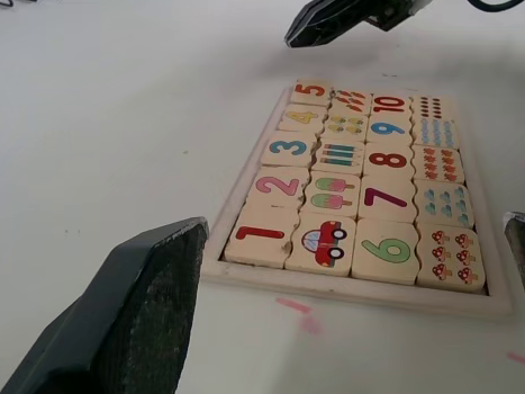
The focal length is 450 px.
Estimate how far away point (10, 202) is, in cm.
21.8
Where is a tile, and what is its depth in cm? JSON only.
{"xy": [385, 252], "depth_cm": 19.6}
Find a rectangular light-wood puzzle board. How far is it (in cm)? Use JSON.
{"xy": [356, 200], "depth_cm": 22.3}
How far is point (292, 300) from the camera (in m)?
0.18
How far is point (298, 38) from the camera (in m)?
0.35
